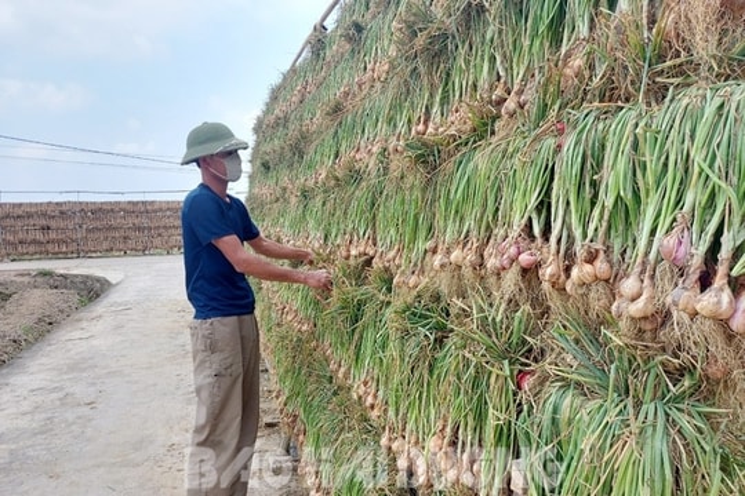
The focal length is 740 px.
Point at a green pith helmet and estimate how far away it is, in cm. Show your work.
Pixel: (210, 141)
Edge pixels: (186, 146), (242, 139)
Apparent size = √((242 - 186)² + (146 - 139)²) = 56 px
True size ≈ 24.4 cm
Distance = focal length × true size / apparent size = 740 × 24.4 / 56 = 322.4 cm
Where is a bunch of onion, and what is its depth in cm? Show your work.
Pixel: (712, 211)
Edge pixels: (704, 316), (718, 95)
Apparent size = √((718 - 704)² + (316 - 95)²) = 221 px
True size ≈ 40.1 cm
Distance = focal length × true size / apparent size = 740 × 40.1 / 221 = 134.3 cm
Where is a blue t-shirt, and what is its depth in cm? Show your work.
Pixel: (209, 259)
Edge pixels: (206, 185), (221, 316)
Apparent size = √((221 - 206)² + (316 - 185)²) = 132 px
True size ≈ 57.5 cm
Distance = focal length × true size / apparent size = 740 × 57.5 / 132 = 322.3 cm
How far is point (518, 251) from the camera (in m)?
1.735
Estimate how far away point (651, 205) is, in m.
1.422
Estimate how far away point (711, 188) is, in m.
1.336
